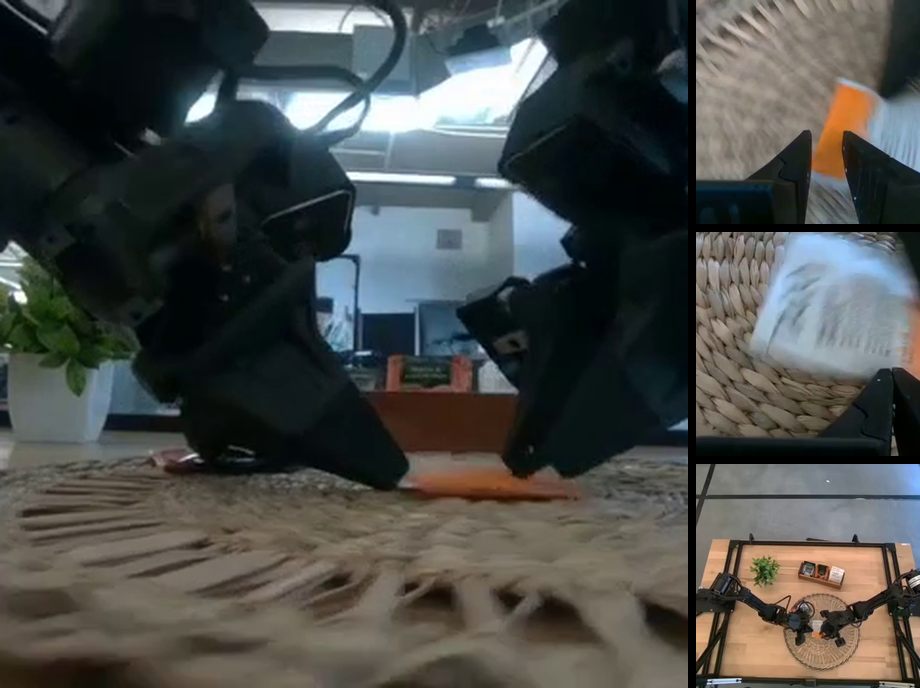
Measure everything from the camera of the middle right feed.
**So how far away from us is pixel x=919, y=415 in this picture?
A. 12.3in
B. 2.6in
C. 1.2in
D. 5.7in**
B.

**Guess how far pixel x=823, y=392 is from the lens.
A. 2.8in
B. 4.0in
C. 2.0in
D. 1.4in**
B.

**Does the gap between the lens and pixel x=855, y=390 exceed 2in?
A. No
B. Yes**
B.

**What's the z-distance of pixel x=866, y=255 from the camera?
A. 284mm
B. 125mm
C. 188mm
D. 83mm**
B.

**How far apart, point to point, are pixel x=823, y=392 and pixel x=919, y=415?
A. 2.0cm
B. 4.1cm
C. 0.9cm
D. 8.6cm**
B.

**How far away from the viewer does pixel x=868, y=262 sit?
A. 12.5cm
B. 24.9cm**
A.

